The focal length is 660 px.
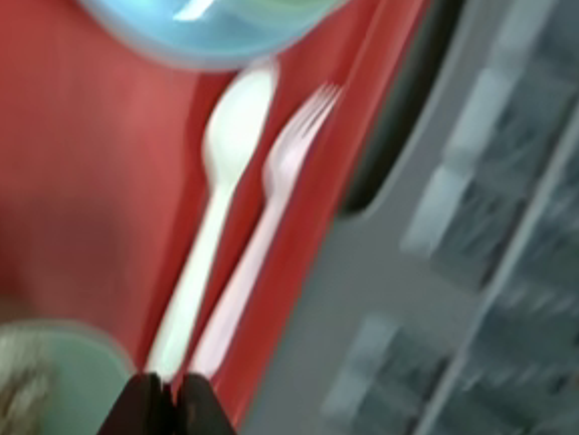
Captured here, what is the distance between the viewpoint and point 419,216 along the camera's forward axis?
1.142ft

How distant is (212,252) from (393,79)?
0.13 m

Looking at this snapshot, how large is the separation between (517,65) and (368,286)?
131 millimetres

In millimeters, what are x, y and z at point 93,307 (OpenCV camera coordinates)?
(-82, 38, 267)

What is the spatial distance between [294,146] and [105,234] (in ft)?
0.34

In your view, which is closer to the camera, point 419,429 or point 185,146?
point 185,146

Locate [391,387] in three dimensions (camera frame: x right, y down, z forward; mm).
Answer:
(49, 86, 351)

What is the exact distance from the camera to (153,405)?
0.08 metres

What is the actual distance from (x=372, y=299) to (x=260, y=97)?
0.14 m

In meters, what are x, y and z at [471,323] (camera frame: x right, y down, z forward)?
(0.084, 0.049, 0.333)

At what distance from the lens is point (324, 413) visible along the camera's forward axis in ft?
1.20

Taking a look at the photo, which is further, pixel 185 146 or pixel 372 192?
pixel 372 192

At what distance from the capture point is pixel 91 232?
250 mm

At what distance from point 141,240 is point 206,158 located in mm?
45

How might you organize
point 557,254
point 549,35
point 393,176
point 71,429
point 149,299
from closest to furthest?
point 71,429 < point 149,299 < point 549,35 < point 393,176 < point 557,254

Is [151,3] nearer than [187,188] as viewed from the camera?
Yes

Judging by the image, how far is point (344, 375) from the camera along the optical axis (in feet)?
1.19

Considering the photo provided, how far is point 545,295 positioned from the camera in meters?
0.58

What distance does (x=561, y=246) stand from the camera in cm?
55.6

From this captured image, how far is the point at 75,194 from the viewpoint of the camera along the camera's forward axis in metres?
0.24

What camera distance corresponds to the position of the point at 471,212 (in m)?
0.34

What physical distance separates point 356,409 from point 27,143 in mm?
228

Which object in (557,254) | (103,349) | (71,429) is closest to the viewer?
(103,349)
